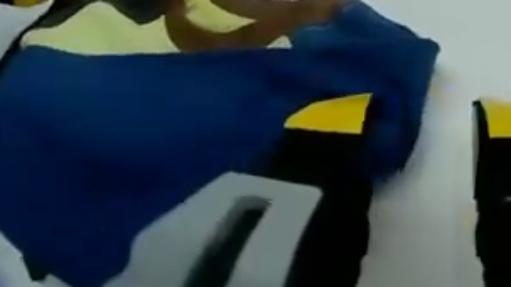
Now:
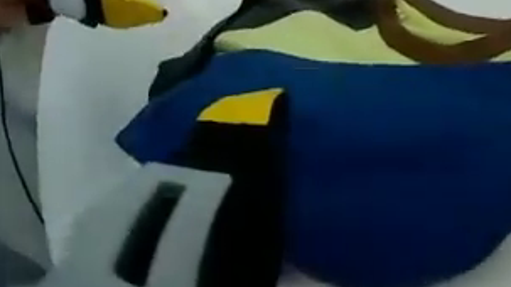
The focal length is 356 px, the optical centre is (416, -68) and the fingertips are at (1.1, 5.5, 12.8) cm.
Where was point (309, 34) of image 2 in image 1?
[94, 30]
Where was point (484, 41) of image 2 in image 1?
[257, 26]
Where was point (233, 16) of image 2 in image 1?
[43, 15]
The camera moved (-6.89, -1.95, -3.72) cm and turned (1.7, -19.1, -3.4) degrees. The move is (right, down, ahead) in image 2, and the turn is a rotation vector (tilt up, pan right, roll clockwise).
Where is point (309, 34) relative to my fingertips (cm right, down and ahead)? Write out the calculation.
In image 1: (94, 30)
Lens distortion: too large to triangulate
Depth ≈ 24.5 cm
Right of the camera ≈ -7.9 cm
Down from the camera ≈ 7.5 cm
From the fingertips = (right, down, depth) − fingertips = (-7.9, 7.5, 24.5) − (1.1, 5.5, 12.8) = (-9.0, 2.0, 11.7) cm
Would closing now pinch that exact spot? no
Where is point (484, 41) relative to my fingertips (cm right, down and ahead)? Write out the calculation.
In image 1: (257, 26)
Lens distortion: too large to triangulate
Depth ≈ 22.5 cm
Right of the camera ≈ 4.5 cm
Down from the camera ≈ 7.2 cm
From the fingertips = (right, down, depth) − fingertips = (4.5, 7.2, 22.5) − (1.1, 5.5, 12.8) = (3.4, 1.7, 9.7) cm
Would closing now pinch that exact spot? no
